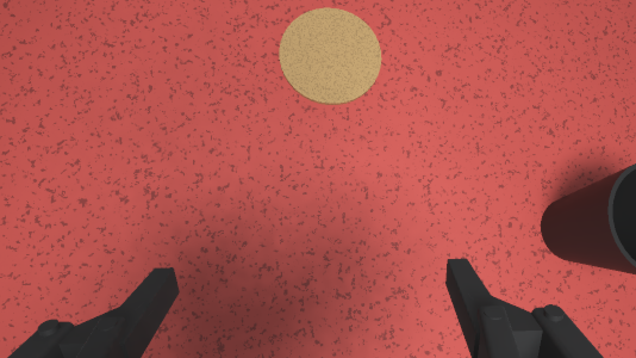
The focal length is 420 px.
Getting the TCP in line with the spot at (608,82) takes 9.8 inches right and 0.6 inches up.
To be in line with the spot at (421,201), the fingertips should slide 2.8 inches right.
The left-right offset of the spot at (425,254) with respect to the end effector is 2.9 inches right.
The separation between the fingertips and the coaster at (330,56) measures 10.1 inches.
